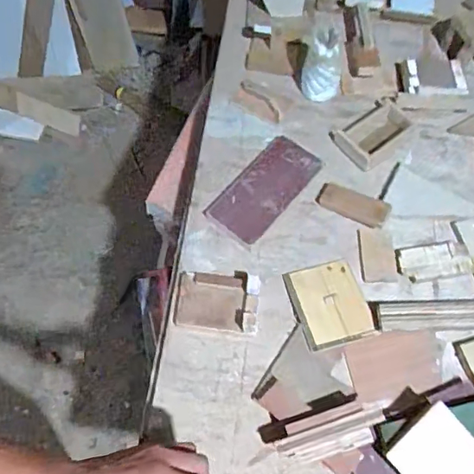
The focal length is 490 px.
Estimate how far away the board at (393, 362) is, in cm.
67.8
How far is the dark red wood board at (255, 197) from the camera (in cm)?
77.8
